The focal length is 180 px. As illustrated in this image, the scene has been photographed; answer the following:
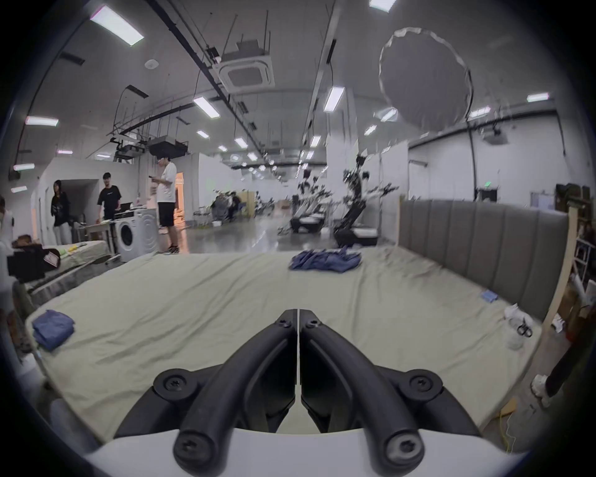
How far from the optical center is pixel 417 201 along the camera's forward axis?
3.049 feet

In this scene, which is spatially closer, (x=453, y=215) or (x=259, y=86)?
(x=453, y=215)

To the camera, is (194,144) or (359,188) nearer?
(359,188)

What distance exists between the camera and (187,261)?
945 mm

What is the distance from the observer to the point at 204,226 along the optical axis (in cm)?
606.3

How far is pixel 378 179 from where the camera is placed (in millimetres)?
3374

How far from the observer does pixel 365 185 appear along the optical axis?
8.098ft

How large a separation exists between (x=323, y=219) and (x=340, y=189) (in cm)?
224.2

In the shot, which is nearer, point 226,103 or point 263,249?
point 263,249

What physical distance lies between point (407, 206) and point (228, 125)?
8031 millimetres

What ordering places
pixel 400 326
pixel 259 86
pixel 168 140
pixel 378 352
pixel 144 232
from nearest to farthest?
pixel 378 352 < pixel 400 326 < pixel 144 232 < pixel 259 86 < pixel 168 140

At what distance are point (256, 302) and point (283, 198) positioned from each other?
7.755 m

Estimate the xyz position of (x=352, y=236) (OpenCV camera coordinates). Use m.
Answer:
(0.833, -0.040, 2.596)

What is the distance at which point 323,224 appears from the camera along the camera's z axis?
4.584m

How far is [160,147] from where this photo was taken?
4.829 meters

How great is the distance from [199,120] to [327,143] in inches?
218.78

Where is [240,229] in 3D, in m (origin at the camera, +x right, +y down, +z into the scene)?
(-1.805, -0.316, 5.353)

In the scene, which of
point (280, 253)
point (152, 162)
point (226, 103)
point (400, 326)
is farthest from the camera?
point (152, 162)

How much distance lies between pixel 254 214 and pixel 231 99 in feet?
15.627

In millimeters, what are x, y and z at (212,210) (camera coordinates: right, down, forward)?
(-3393, -1156, 6465)

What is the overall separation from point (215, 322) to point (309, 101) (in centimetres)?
810.5

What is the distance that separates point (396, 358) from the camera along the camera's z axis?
0.284 meters

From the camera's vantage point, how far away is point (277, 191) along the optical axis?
794.4cm
